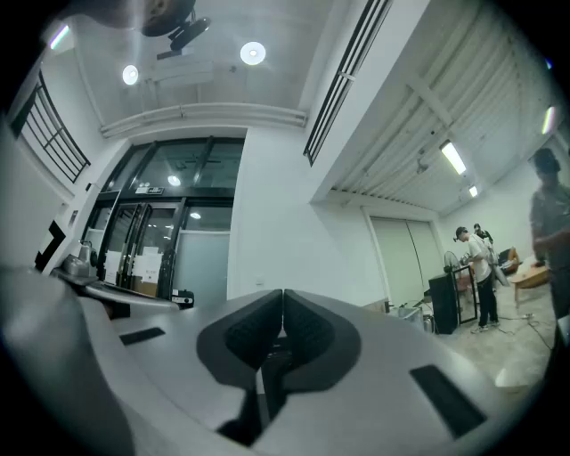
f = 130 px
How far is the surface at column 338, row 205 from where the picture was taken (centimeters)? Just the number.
230.5

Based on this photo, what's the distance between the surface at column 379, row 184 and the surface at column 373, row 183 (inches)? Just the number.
6.3

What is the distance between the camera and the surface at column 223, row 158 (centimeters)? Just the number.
283.4

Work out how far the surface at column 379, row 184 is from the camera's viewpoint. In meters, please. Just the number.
2.193

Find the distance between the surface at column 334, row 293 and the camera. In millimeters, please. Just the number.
1600

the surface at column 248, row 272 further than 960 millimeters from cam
yes

